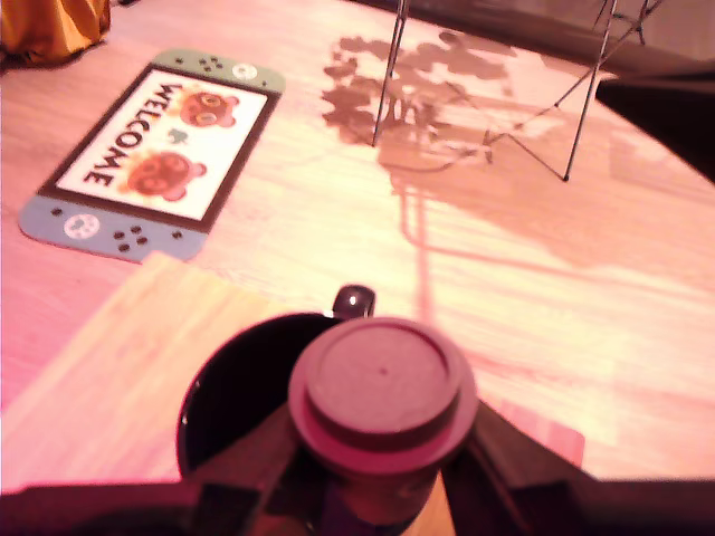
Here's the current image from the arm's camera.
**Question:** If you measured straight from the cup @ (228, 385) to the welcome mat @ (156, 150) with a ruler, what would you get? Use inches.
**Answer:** About 56.0 in

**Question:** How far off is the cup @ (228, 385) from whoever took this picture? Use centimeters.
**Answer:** About 17.8 cm

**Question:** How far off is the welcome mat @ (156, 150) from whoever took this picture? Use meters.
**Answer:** About 1.439 m

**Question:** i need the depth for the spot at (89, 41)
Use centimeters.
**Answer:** About 170.1 cm

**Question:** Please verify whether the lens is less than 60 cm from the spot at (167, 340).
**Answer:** Yes

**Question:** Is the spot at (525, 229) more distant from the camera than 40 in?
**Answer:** Yes

